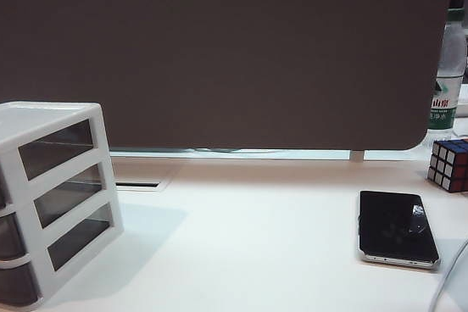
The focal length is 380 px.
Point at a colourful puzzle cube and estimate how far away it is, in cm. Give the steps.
Position in the image: (459, 163)
Opposite edges: (459, 139), (459, 192)
Apparent size = 192 − 139 = 53 px
True size ≈ 7.6 cm
Distance = focal length × true size / apparent size = 380 × 7.6 / 53 = 54.5 cm
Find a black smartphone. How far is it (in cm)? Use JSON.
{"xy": [397, 227], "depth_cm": 44.4}
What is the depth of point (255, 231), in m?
0.470
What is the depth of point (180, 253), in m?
0.435
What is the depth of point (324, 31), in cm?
56.8
